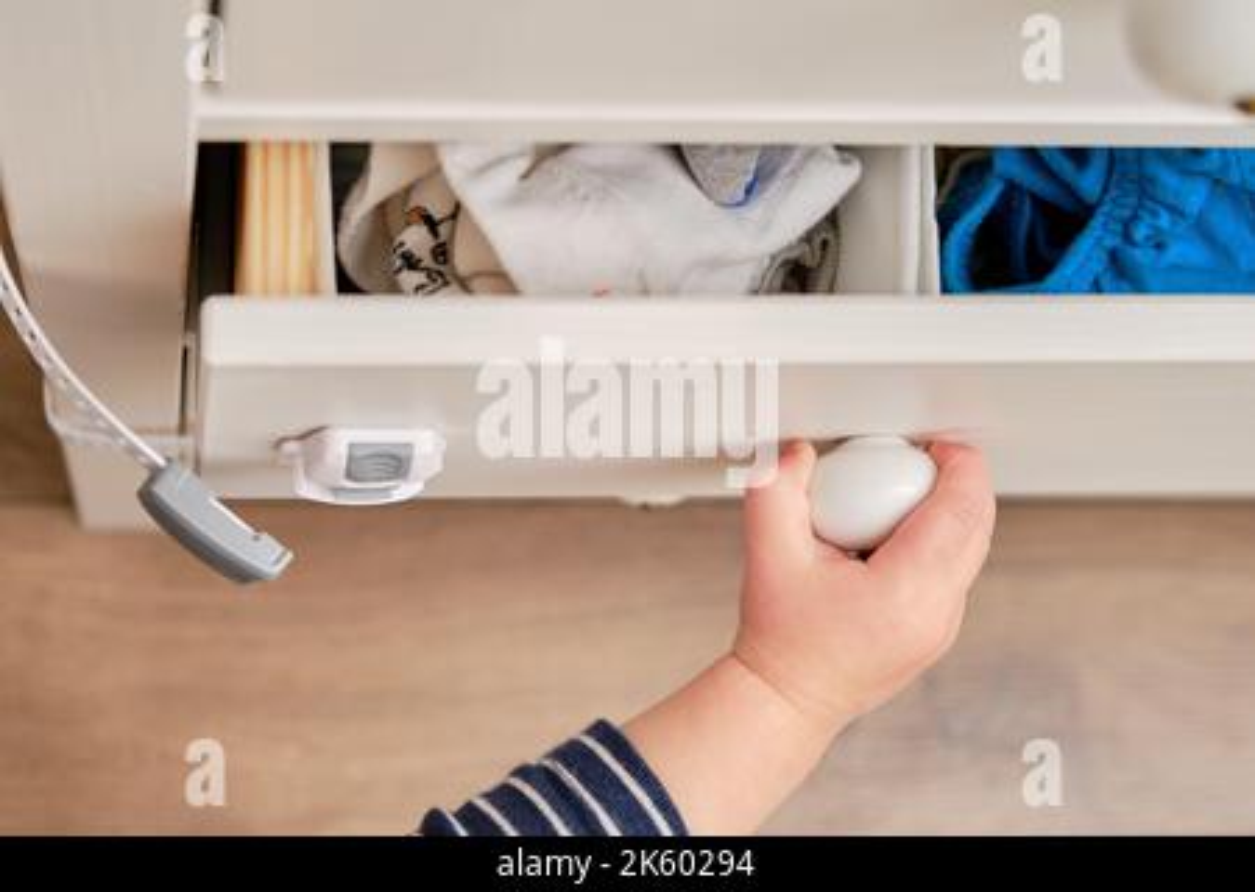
Physically, the white plastic latch at (363, 464) is about 2.1 inches in length.
The camera sees the white plastic latch at (363, 464) at a depth of 39.9 inches.
